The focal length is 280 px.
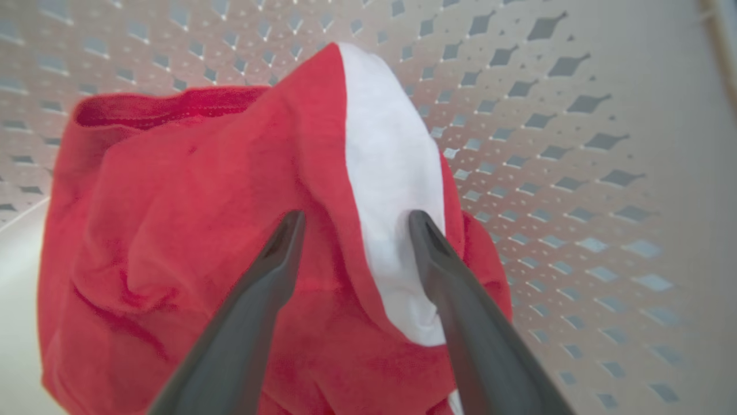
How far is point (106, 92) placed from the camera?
103 mm

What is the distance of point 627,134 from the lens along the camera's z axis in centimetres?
7.0

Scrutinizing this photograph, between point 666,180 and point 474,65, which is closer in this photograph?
point 666,180

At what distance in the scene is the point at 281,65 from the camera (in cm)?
12.5

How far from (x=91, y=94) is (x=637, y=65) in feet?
0.555

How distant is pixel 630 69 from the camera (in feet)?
0.206

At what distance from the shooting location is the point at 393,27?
0.328 ft

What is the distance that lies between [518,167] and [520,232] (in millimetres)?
29

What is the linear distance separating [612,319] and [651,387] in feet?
0.073

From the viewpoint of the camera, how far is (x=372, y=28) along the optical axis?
4.07 inches

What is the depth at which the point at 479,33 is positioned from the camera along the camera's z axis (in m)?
0.084

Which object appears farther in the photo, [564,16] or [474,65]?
[474,65]

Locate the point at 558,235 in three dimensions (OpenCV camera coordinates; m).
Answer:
(0.068, 0.013, 0.100)

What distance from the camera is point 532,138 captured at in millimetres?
91

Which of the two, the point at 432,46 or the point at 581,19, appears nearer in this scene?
the point at 581,19

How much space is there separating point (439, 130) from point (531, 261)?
0.218 ft

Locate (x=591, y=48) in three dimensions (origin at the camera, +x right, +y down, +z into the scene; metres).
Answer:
(0.055, -0.037, 0.067)

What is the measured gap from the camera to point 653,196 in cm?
7.1

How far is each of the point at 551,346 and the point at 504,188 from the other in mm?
70

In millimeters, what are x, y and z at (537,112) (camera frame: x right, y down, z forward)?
(52, -27, 85)
